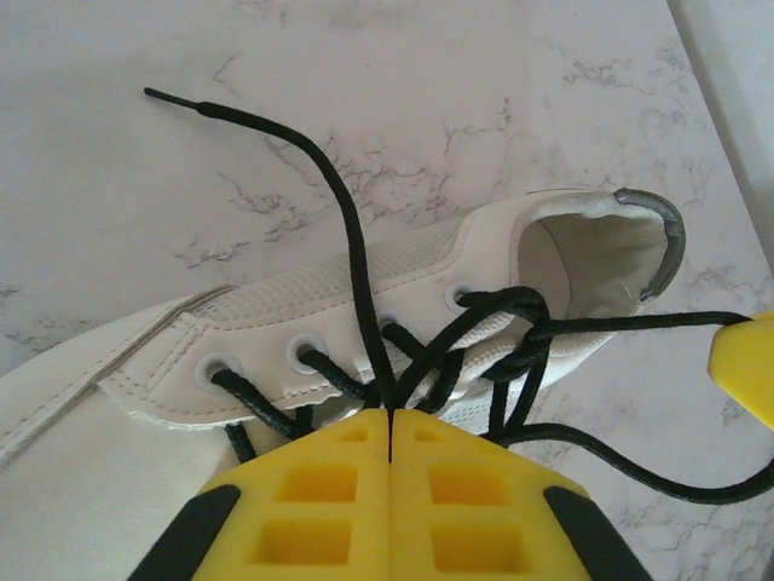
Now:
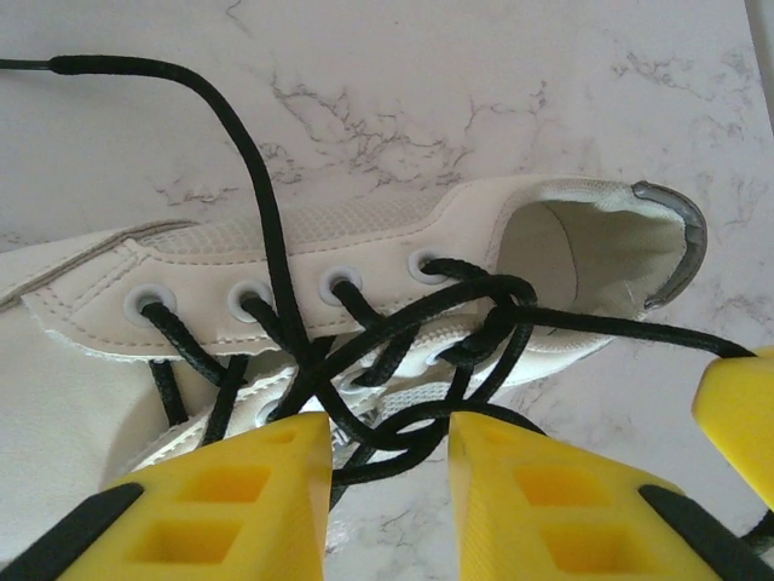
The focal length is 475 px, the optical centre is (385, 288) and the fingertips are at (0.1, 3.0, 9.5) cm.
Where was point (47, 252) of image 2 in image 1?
[106, 335]
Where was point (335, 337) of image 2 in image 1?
[393, 375]
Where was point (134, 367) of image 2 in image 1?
[213, 433]
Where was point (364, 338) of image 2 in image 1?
[415, 369]
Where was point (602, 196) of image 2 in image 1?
[590, 206]
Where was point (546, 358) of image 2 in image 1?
[565, 361]
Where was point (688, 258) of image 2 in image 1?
[671, 250]
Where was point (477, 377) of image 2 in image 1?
[513, 388]
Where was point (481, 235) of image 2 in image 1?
[501, 263]
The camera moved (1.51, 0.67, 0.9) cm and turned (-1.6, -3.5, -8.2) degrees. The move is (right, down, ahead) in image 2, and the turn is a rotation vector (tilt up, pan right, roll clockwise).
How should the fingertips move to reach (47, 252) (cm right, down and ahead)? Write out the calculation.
Same point in image 1: (106, 335)
Lens distortion: small
Corrected for the turn = (106, 335) rotated by (1.6, 3.5, 8.2) degrees = (141, 284)
Parallax in x = 141 - 47 = 94 px
Pixels from centre = 141 - 385 = -244 px
Depth = (focal length * move right - pixels from centre * move ahead) / parallax = (475 * 1.51 - (-244) * 0.9) / 94 = (717.25 - (-219.6)) / 94 = 936.85 / 94 = 10.0 cm
Right of the camera = (x - centre x) * depth / focal length = (47 - 385) * 10.0 / 475 = -7.1 cm
Down from the camera = (y - centre y) * depth / focal length = (252 - 288) * 10.0 / 475 = -0.8 cm
From the fingertips = (right, down, depth) - fingertips = (-7.1, -0.8, 10.0) - (0.1, 3.0, 9.5) = (-7.2, -3.8, 0.5) cm
Between the fingers? no
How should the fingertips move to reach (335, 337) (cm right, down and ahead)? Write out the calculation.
Same point in image 1: (393, 375)
Lens distortion: small
Corrected for the turn = (393, 375) rotated by (1.6, 3.5, 8.2) degrees = (410, 364)
Parallax in x = 410 - 335 = 75 px
Pixels from centre = 410 - 385 = 25 px
Depth = (focal length * move right - pixels from centre * move ahead) / parallax = (475 * 1.51 - 25 * 0.9) / 75 = (717.25 - 22.5) / 75 = 694.75 / 75 = 9.3 cm
Right of the camera = (x - centre x) * depth / focal length = (335 - 385) * 9.3 / 475 = -1.0 cm
Down from the camera = (y - centre y) * depth / focal length = (337 - 288) * 9.3 / 475 = 1.0 cm
From the fingertips = (right, down, depth) - fingertips = (-1.0, 1.0, 9.3) - (0.1, 3.0, 9.5) = (-1.1, -2.0, -0.2) cm
Between the fingers? no
